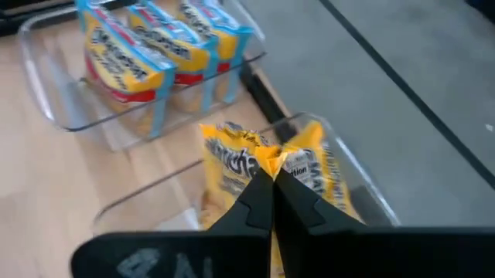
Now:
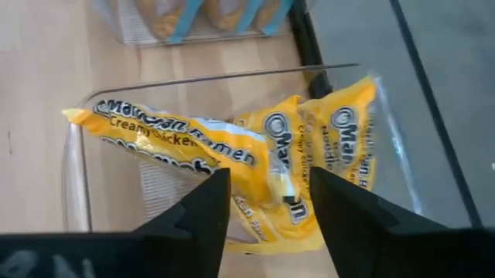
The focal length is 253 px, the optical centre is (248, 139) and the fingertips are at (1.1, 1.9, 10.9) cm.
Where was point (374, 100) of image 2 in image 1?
[324, 136]
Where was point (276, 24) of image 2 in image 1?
[233, 92]
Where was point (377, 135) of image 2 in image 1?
[337, 162]
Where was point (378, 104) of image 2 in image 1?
[329, 138]
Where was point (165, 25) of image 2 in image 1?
[143, 126]
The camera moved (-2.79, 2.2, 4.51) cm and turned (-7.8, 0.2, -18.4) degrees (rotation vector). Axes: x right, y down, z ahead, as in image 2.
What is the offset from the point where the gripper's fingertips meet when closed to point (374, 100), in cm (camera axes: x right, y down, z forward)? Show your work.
In image 1: (324, 136)
Lens distortion: small
With the camera's turn undone = (324, 136) rotated by (7.8, -0.2, 18.4) degrees = (326, 126)
Disparity in x = 326 - 374 = -48 px
Pixels from centre = 326 - 248 = 78 px
Depth = (focal length * move right - pixels from centre * move ahead) / disparity = (253 * (-2.79) - 78 * 4.51) / (-48) = (-705.87 - 351.78) / (-48) = -1057.65 / (-48) = 22.0 cm
Right of the camera ~ 11.1 cm
Down from the camera ~ -3.4 cm
Offset = (right, down, depth) - fingertips = (11.1, -3.4, 22.0) - (1.1, 1.9, 10.9) = (10.0, -5.3, 11.1) cm
Between the fingers? no
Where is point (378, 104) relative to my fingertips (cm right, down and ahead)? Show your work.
In image 1: (329, 138)
Lens distortion: small
With the camera's turn undone = (329, 138) rotated by (7.8, -0.2, 18.4) degrees = (330, 130)
Disparity in x = 330 - 378 = -48 px
Pixels from centre = 330 - 248 = 82 px
Depth = (focal length * move right - pixels from centre * move ahead) / disparity = (253 * (-2.79) - 82 * 4.51) / (-48) = (-705.87 - 369.82) / (-48) = -1075.69 / (-48) = 22.4 cm
Right of the camera = (x - centre x) * depth / focal length = (378 - 248) * 22.4 / 253 = 11.5 cm
Down from the camera = (y - centre y) * depth / focal length = (104 - 139) * 22.4 / 253 = -3.1 cm
Offset = (right, down, depth) - fingertips = (11.5, -3.1, 22.4) - (1.1, 1.9, 10.9) = (10.4, -5.0, 11.5) cm
Between the fingers? no
